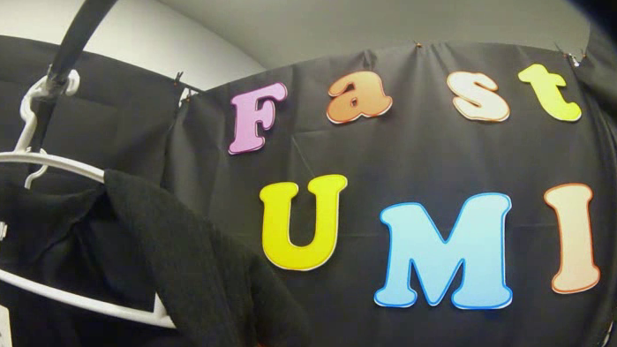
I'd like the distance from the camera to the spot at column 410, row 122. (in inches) 30.4 inches
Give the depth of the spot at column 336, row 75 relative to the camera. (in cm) 97.0 centimetres
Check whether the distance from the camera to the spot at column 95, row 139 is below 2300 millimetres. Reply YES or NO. YES
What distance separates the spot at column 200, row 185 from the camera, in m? 1.031 metres
